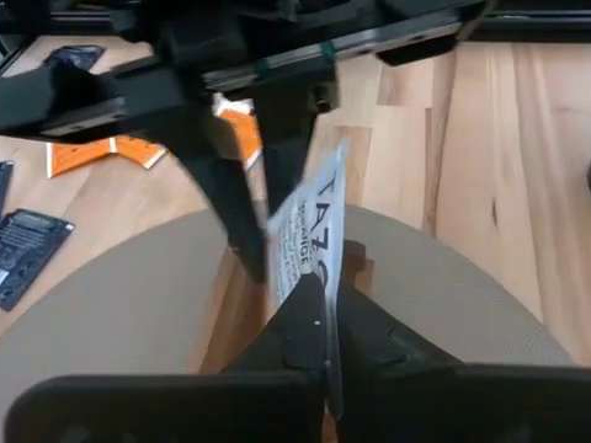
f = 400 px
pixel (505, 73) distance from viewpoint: 36 cm
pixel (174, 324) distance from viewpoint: 25 cm
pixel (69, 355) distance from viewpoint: 25 cm
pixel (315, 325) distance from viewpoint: 7 cm
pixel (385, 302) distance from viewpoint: 24 cm
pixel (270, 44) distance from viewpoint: 14 cm
